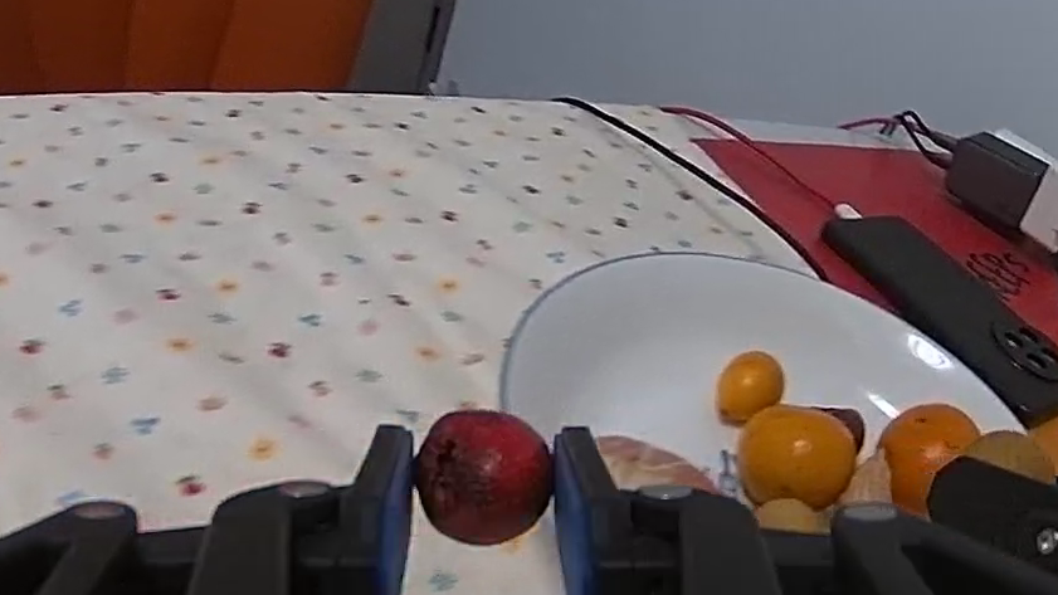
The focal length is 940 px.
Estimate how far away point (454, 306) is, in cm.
36.7
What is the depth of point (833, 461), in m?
0.278
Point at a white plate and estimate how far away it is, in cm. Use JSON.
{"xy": [628, 344], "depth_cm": 33.6}
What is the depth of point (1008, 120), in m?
0.854
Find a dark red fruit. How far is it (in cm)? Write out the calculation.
Position in the image: (482, 463)
Edge pixels: (483, 410), (483, 544)
Span in the image = 544 − 410 = 134 px
True span ≈ 2.2 cm
Depth = focal length × true span / span in the image = 940 × 2.2 / 134 = 15.4 cm
